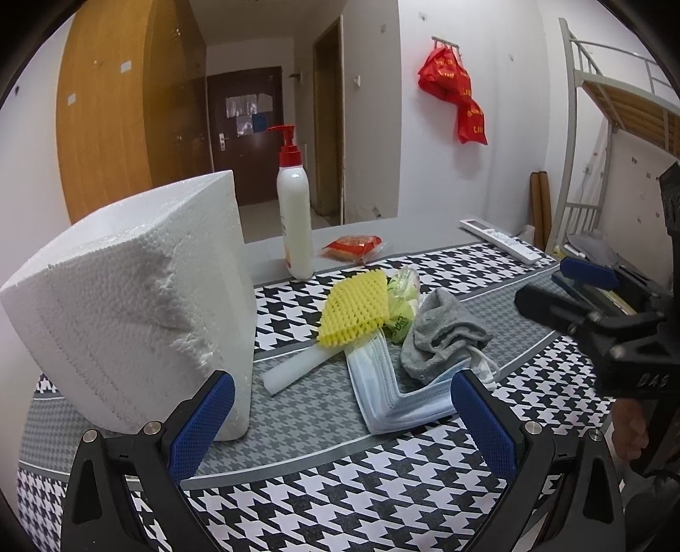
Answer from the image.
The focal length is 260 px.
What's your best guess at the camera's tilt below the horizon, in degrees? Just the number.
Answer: 32
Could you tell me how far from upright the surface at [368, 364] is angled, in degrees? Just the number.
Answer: 56
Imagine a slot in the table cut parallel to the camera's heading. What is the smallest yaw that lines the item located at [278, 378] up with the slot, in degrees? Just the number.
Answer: 52
